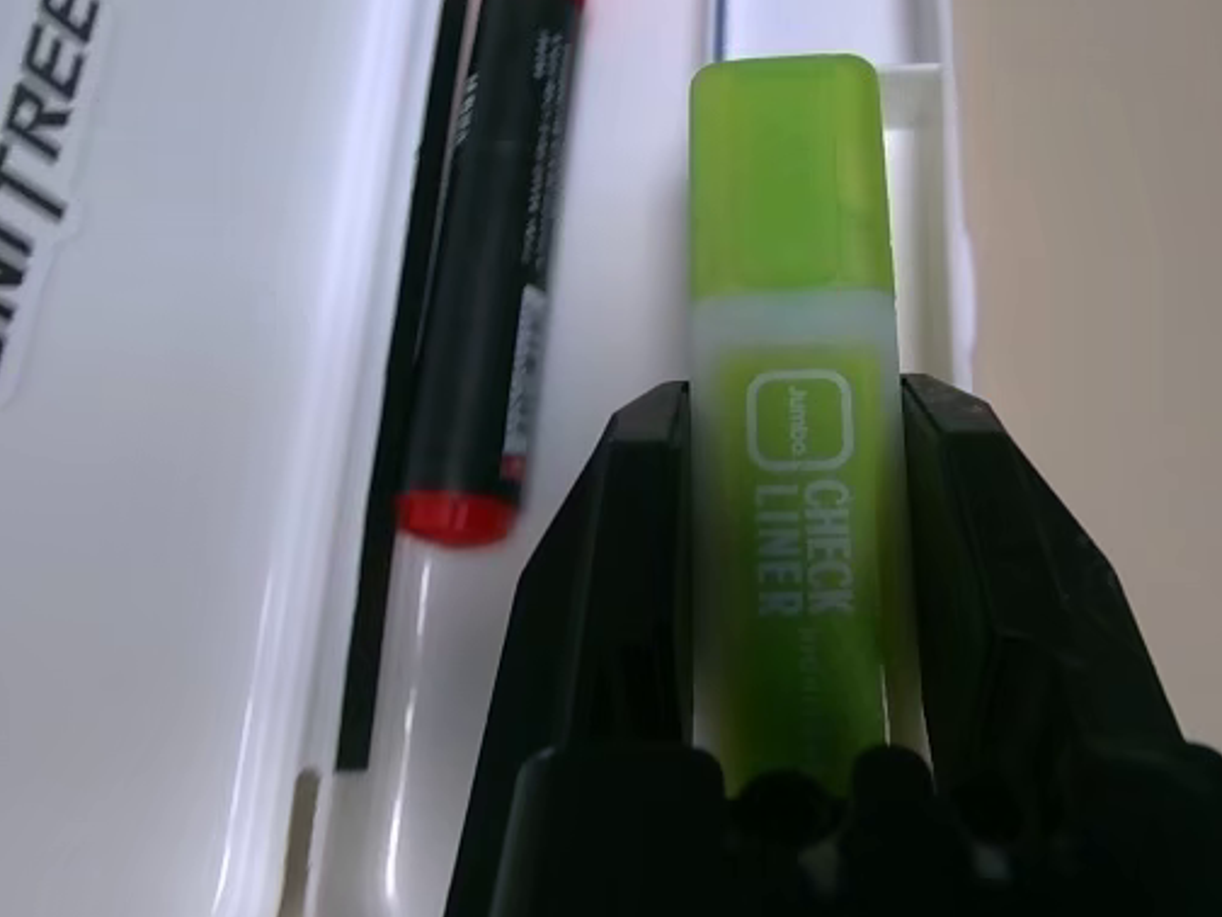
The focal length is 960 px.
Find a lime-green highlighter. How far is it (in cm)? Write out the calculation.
Location: (789, 280)
Edge pixels: (694, 427), (900, 422)
Apparent size = √((900 - 694)² + (427 - 422)²) = 206 px
True size ≈ 2.3 cm
Depth = focal length × true size / apparent size = 960 × 2.3 / 206 = 10.7 cm
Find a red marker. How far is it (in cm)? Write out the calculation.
Location: (495, 204)
Edge pixels: (448, 189), (558, 206)
Apparent size = √((558 - 448)² + (206 - 189)²) = 111 px
True size ≈ 1.7 cm
Depth = focal length × true size / apparent size = 960 × 1.7 / 111 = 14.7 cm
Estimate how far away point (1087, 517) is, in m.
0.140
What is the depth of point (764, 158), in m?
0.116
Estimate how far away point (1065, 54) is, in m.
0.165
